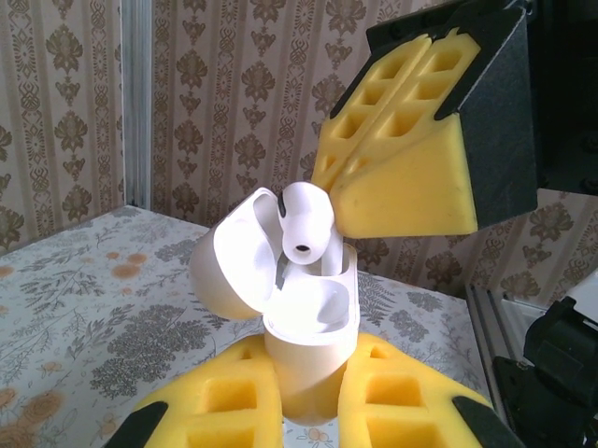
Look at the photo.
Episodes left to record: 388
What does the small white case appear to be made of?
Smooth, hard plastic
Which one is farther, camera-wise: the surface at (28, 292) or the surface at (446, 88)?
The surface at (28, 292).
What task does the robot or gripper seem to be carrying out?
Handling a wireless earbud at its case
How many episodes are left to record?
388 episodes
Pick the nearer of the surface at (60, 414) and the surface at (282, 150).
The surface at (60, 414).
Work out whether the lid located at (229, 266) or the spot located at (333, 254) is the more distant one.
The spot located at (333, 254).
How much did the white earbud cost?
The photo can't show what the earbud cost.
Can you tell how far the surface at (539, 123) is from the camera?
0.116 m.
